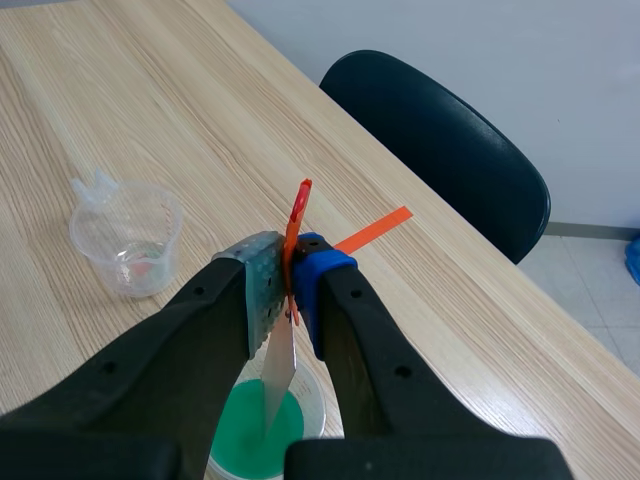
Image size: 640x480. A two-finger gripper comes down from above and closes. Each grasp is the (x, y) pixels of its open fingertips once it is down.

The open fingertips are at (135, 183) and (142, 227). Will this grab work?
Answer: Yes

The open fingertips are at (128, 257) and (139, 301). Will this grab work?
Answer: Yes

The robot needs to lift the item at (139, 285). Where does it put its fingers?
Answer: [[65, 238], [117, 229]]

